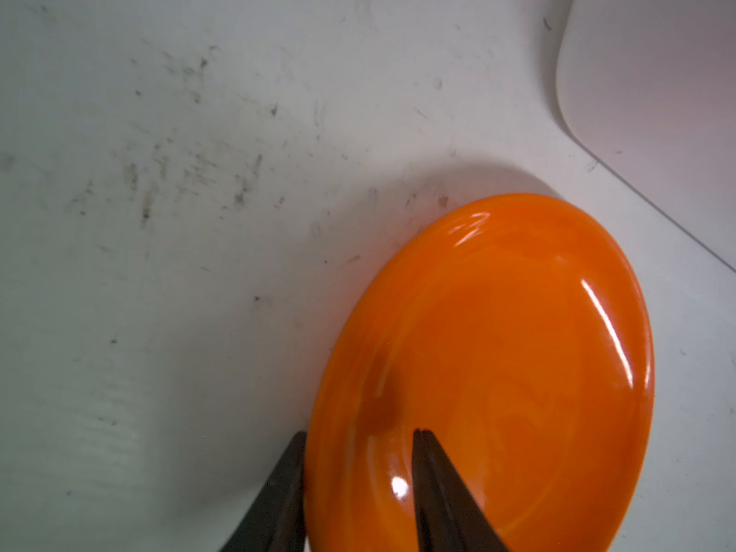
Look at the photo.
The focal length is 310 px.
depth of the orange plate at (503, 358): 0.115 metres
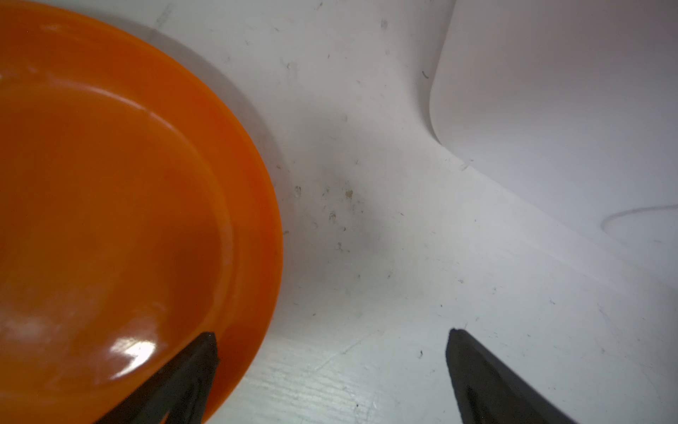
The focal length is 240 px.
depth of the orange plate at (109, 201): 0.088 metres
